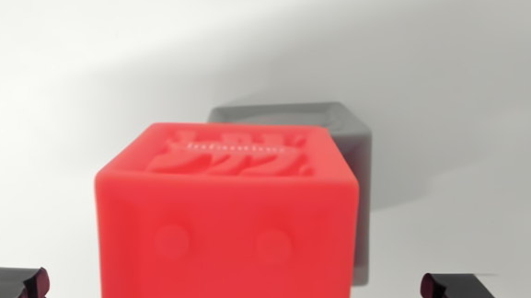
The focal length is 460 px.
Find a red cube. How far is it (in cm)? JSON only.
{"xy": [227, 219], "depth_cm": 9.7}
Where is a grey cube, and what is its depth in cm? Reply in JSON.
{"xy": [352, 135], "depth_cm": 14.4}
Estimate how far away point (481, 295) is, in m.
0.096
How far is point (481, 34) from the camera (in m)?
0.187
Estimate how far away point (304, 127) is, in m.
0.140
